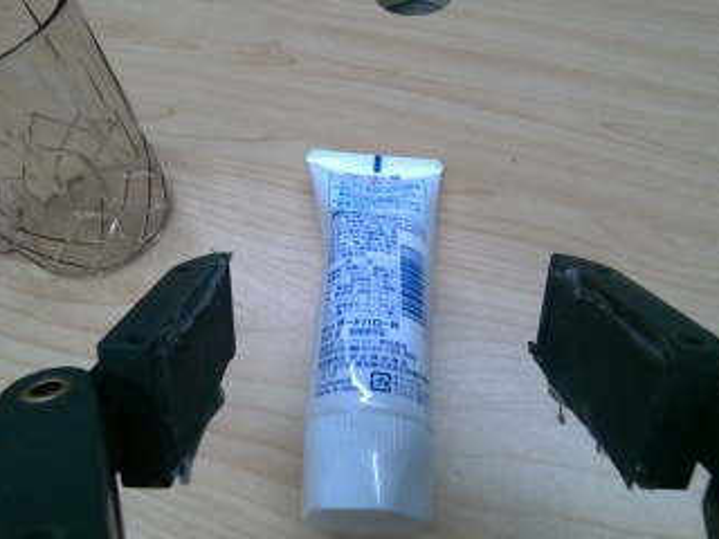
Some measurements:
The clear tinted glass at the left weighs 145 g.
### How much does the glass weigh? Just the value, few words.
145 g

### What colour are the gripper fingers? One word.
Black

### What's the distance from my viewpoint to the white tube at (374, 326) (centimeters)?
15.2

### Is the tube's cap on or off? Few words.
on, closed

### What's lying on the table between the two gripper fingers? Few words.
the tube with printed text

